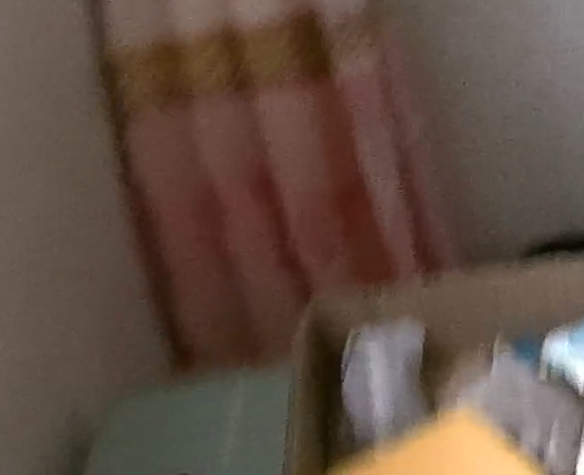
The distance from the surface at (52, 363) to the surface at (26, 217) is 0.112 metres.
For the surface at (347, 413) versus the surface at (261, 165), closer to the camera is the surface at (347, 413).
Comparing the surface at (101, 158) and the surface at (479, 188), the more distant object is the surface at (479, 188).
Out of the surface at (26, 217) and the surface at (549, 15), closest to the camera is the surface at (26, 217).
